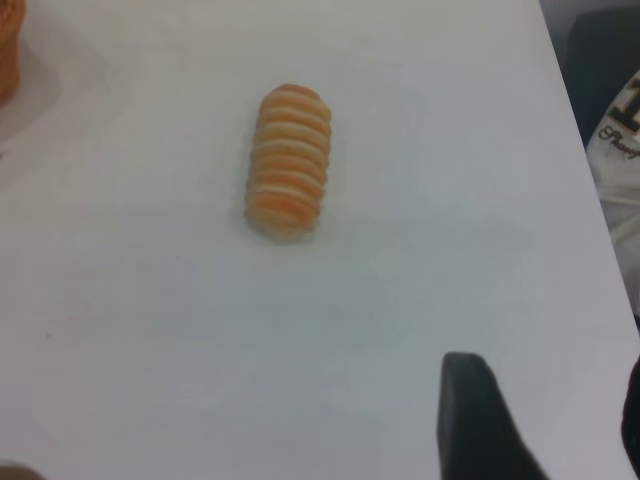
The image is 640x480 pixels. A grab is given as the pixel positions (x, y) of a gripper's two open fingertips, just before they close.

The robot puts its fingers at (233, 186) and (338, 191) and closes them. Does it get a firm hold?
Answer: Yes

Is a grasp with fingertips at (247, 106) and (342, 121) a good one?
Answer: No

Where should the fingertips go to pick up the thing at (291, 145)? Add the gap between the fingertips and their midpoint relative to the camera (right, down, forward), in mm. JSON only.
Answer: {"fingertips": [[239, 159], [340, 170]], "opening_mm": 85, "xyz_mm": [-21, -67, 512]}

